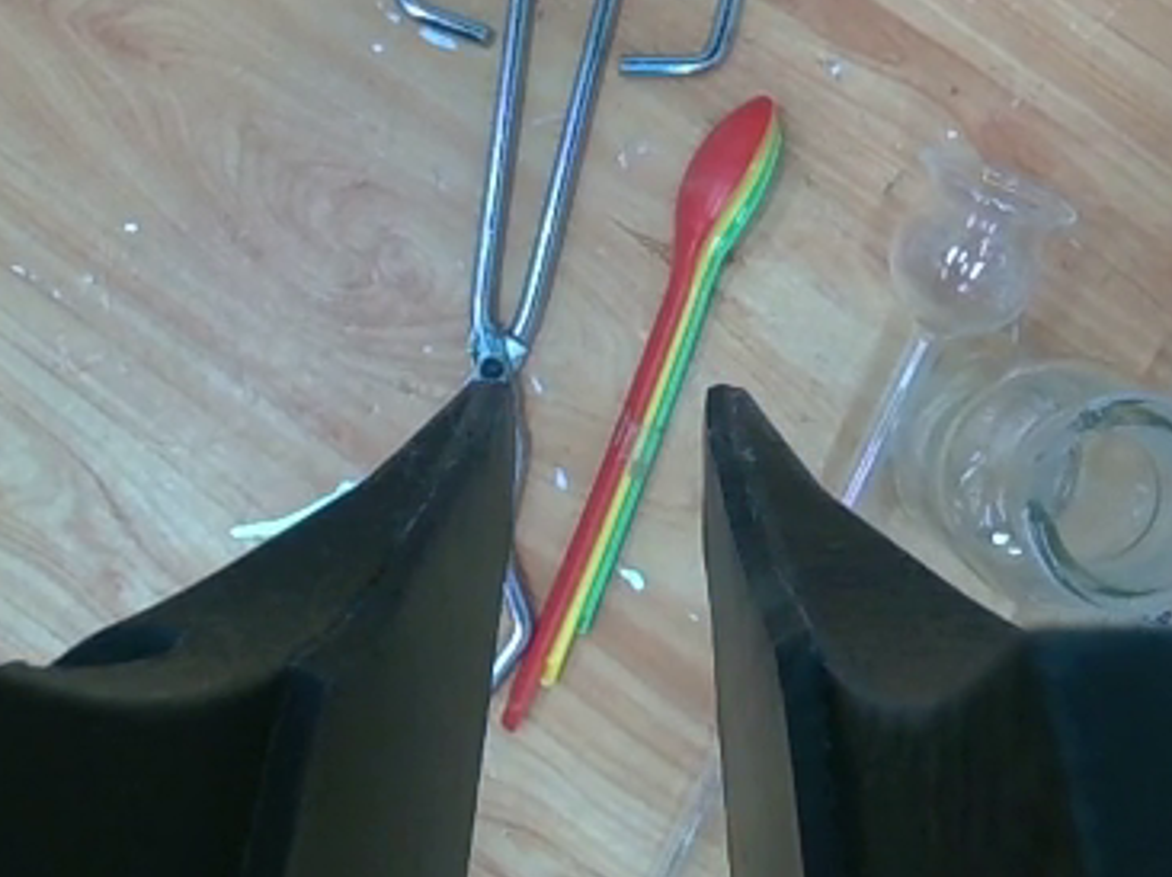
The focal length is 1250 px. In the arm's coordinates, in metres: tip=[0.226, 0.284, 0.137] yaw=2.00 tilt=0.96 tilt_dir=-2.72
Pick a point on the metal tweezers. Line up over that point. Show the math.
Metal tweezers: at (501, 340)
Going straight down, the gripper lands at: (617, 394)
Gap right in the image ≈ -0.025 m
Gap up in the image ≈ 0.011 m
Image right, in the arm's axes = (cos(yaw), sin(yaw)) = (cos(2.00), sin(2.00)) = (-0.416, 0.909)
Image up, in the arm's axes = (-sin(yaw), cos(yaw)) = (-0.909, -0.416)
Move = gap right × image right + gap up × image up = -0.025 × (-0.416, 0.909) + 0.011 × (-0.909, -0.416) = (0.000, -0.027) m
Goal = tip + move = (0.226, 0.284) + (0.000, -0.027) = (0.226, 0.257) m
Distance to move = √(0.000² + (-0.027)²) = 0.027 m
Lined up to begin with (within 0.02 m)? 0.027 ≥ 0.02, so no
